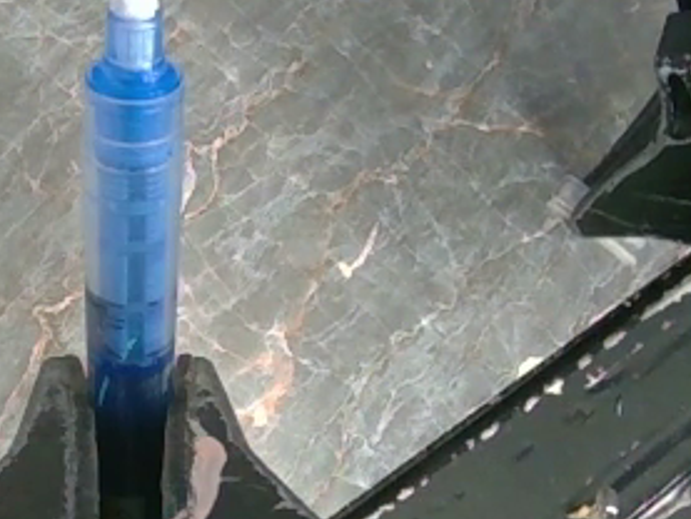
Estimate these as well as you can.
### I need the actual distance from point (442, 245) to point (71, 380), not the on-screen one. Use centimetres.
It's about 29 cm.

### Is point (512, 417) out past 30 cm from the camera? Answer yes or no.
Yes.

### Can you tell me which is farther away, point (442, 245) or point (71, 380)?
Farther: point (442, 245)

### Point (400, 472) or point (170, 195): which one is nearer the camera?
point (170, 195)

